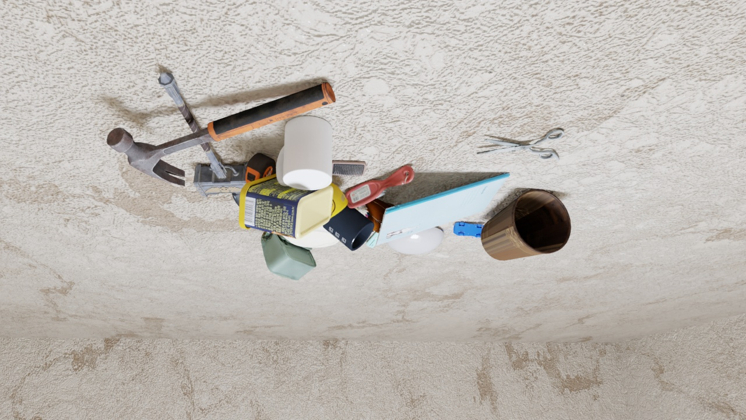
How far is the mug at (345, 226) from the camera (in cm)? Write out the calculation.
Opposite edges: (335, 215), (366, 240)
True span ≈ 8.2 cm
Span in the image = √((366 - 335)² + (240 - 215)²) = 40 px
Focal length ≈ 530 px
Distance from the camera = focal length · true span / span in the image = 530 · 8.2 / 40 = 108.7 cm
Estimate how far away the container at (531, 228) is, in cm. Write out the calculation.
Opposite edges: (481, 230), (571, 230)
True span ≈ 19.0 cm
Span in the image = 571 - 481 = 90 px
Distance from the camera = focal length · true span / span in the image = 530 · 19.0 / 90 = 111.9 cm
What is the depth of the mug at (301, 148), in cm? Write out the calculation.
Opposite edges: (304, 115), (304, 189)
True span ≈ 11.6 cm
Span in the image = 189 - 115 = 74 px
Distance from the camera = focal length · true span / span in the image = 530 · 11.6 / 74 = 83.1 cm
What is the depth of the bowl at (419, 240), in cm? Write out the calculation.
Opposite edges: (391, 248), (443, 232)
True span ≈ 13.3 cm
Span in the image = √((443 - 391)² + (248 - 232)²) = 54 px
Distance from the camera = focal length · true span / span in the image = 530 · 13.3 / 54 = 130.5 cm
